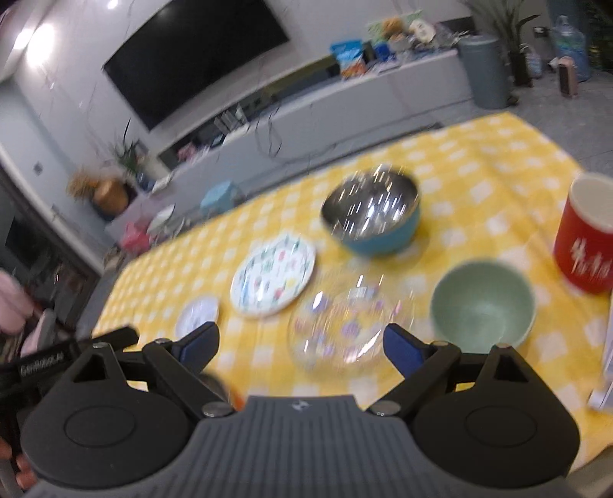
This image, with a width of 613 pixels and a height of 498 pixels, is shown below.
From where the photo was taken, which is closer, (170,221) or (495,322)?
(495,322)

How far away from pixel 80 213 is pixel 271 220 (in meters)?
2.698

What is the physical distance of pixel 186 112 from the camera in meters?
1.799

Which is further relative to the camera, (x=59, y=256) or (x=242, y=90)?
(x=59, y=256)

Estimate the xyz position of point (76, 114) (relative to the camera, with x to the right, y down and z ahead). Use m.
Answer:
(-2.000, -1.258, 1.695)

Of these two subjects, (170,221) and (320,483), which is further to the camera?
(170,221)

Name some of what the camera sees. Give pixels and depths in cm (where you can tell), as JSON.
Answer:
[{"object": "small plate", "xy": [200, 316]}, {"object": "white box", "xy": [607, 364]}, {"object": "red cup", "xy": [585, 236]}, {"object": "green bowl", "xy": [482, 302], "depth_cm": 23.8}]

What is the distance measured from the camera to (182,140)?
1.983 metres

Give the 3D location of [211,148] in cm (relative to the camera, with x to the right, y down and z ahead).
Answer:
(-64.3, -76.8, 184.7)

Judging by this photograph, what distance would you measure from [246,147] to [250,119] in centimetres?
25.2

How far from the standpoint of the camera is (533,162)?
1.058 ft

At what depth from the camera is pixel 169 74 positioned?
1.500 meters

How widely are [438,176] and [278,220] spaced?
0.300 metres

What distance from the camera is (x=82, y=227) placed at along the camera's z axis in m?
2.190

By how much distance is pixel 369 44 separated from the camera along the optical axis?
1397 millimetres

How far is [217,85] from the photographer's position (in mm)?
1655

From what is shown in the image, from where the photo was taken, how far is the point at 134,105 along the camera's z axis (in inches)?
64.59

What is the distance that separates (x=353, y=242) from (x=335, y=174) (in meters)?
0.282
